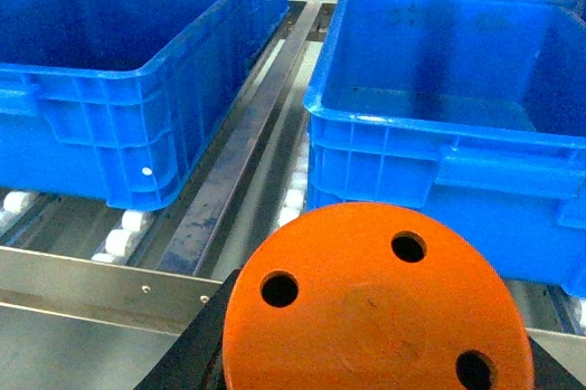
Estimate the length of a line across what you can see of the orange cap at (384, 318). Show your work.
Real span ≈ 4.4 cm
Edge pixels: (225, 318), (521, 318)
Span in the image = 521 − 225 = 296 px
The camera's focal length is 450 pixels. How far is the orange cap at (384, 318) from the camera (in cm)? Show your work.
Depth = focal length × real span / span in the image = 450 × 4.4 / 296 = 6.7 cm
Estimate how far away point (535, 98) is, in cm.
66.7
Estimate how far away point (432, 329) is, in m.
0.07
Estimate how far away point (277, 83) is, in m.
0.73
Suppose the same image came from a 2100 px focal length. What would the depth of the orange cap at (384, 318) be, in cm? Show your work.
Depth = focal length × real span / span in the image = 2100 × 4.4 / 296 = 31.2 cm
